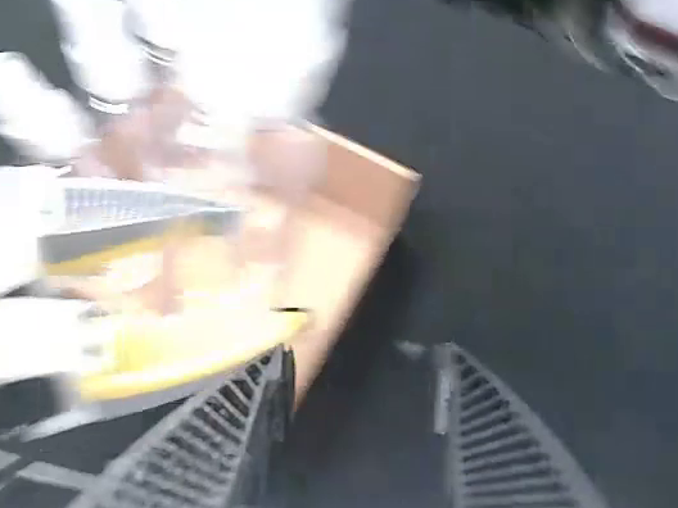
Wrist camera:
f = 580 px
- Camera-to-box seen at (355,223) range?
- 0.345 metres
- Which is closer to where the photo was taken from, the spot at (609,78) or the spot at (623,398)?
- the spot at (623,398)
- Less than 0.2 metres from the camera: is that where the spot at (599,245) is? Answer yes or no.
- no
